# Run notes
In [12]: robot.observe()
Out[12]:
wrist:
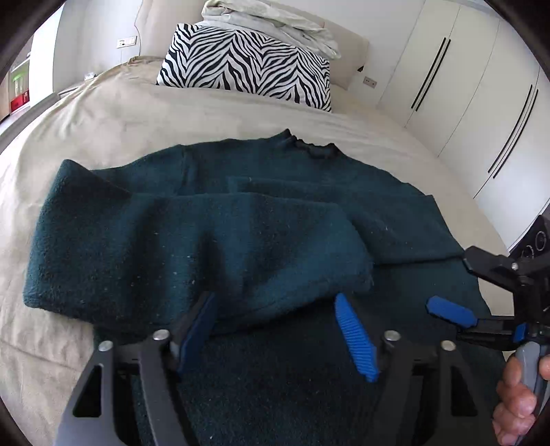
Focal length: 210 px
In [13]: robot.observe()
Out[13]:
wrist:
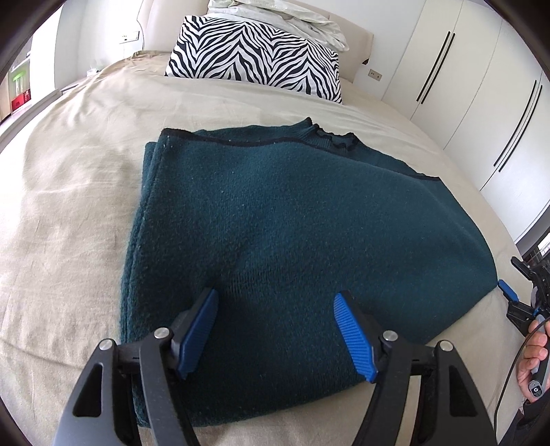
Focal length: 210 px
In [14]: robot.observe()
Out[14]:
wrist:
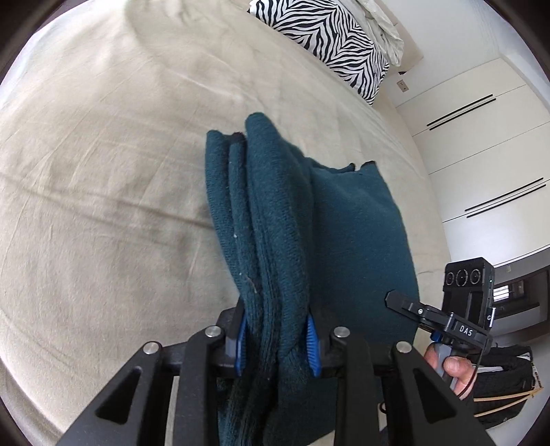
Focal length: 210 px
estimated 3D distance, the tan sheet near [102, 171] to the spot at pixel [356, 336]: 7 inches
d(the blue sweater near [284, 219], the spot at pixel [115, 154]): 5 inches
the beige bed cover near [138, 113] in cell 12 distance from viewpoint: 11 inches
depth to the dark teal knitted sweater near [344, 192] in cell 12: 10 inches
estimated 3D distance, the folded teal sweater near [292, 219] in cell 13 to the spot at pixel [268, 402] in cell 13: 5 inches
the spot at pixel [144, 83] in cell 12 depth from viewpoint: 17 inches
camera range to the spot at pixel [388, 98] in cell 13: 66 inches
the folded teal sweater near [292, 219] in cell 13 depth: 6 inches
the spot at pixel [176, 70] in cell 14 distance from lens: 6 inches
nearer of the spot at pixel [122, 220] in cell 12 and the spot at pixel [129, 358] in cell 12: The spot at pixel [129, 358] in cell 12
